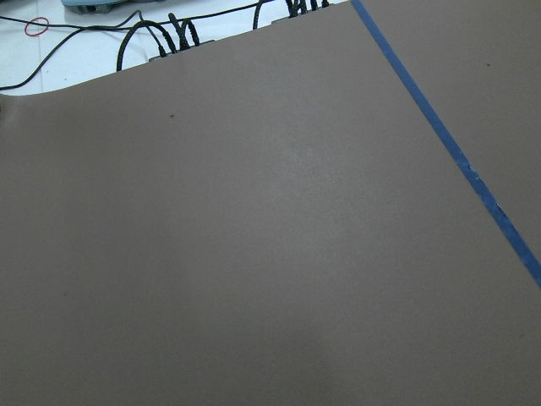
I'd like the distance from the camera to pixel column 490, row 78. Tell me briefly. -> 35.0 cm.
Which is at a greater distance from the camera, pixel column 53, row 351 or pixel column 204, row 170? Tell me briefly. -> Pixel column 204, row 170 lies farther out.
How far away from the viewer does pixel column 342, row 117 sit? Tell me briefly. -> 34.6 cm.
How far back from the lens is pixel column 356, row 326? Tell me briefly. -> 26.5 cm, roughly.
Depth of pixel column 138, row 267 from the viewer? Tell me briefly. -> It's about 29.8 cm away.
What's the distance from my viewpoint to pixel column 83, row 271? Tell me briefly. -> Somewhere near 30.1 cm.
